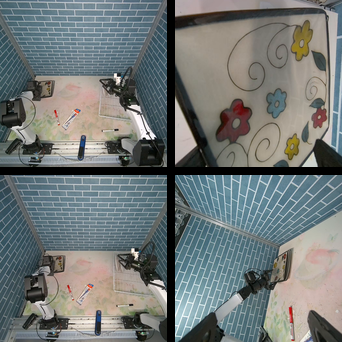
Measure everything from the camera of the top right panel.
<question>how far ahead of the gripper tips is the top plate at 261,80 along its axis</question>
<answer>4.8 centimetres ahead.</answer>
